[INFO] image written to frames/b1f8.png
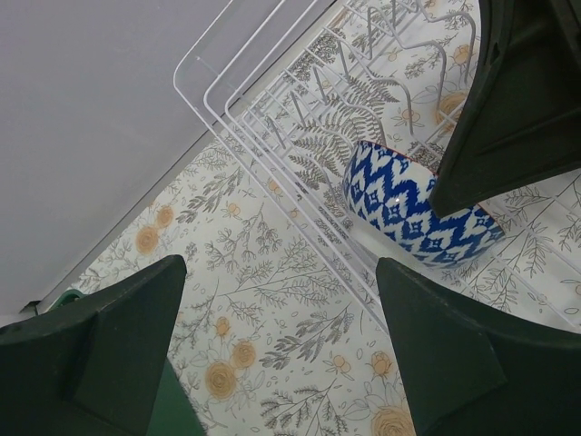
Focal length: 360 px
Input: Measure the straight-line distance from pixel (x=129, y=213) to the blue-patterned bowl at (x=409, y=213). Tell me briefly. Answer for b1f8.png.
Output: Around 41.7 cm.
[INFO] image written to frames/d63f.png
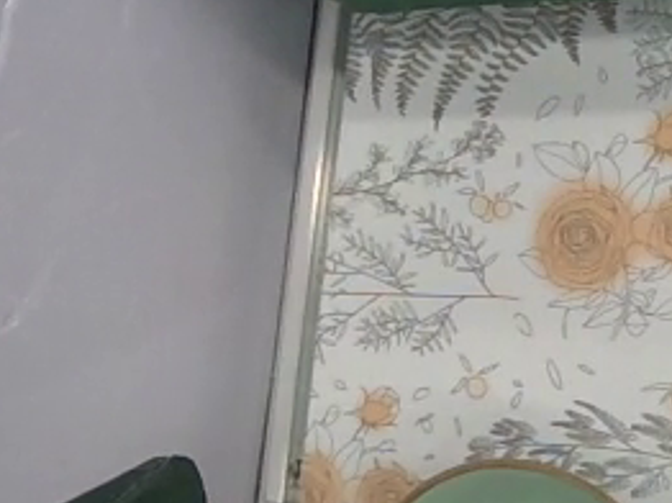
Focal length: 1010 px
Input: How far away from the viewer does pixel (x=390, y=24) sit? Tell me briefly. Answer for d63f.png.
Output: It's roughly 46.1 cm from the lens.
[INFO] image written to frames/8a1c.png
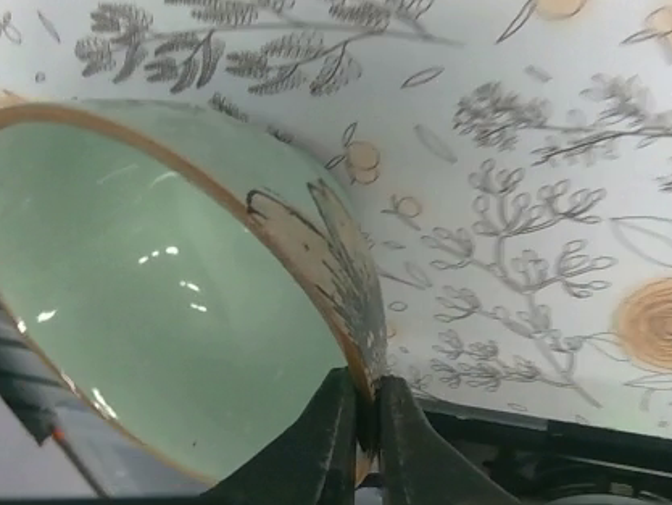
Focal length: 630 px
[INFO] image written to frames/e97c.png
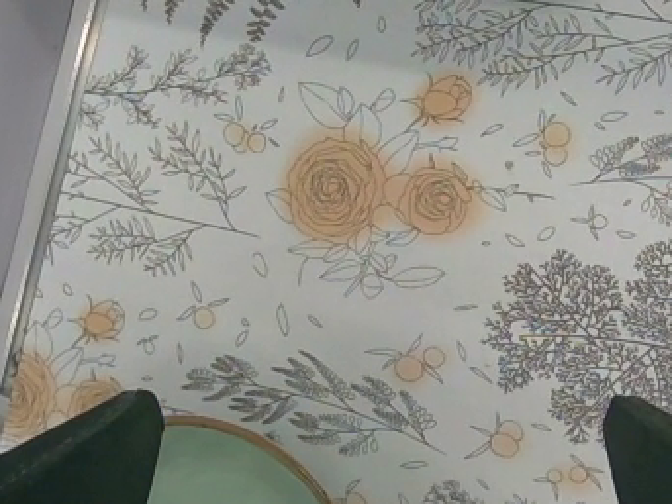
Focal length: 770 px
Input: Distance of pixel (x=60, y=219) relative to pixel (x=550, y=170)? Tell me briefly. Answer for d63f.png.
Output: I get 19.2 cm.
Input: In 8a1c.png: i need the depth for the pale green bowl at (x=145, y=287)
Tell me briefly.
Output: 19.7 cm from the camera.
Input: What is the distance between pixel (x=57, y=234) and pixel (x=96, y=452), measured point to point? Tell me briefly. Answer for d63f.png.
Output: About 9.1 cm, straight-line.
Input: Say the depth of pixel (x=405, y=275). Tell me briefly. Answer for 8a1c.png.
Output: That's 20.6 cm.
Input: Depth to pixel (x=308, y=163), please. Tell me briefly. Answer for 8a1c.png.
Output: I'd estimate 16.7 cm.
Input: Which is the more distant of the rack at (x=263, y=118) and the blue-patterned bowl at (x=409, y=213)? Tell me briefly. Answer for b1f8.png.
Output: The rack sits farther back.
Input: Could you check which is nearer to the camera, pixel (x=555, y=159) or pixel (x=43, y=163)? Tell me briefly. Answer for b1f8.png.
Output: It looks like pixel (x=555, y=159) is nearer.
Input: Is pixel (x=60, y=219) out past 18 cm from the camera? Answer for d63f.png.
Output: Yes.
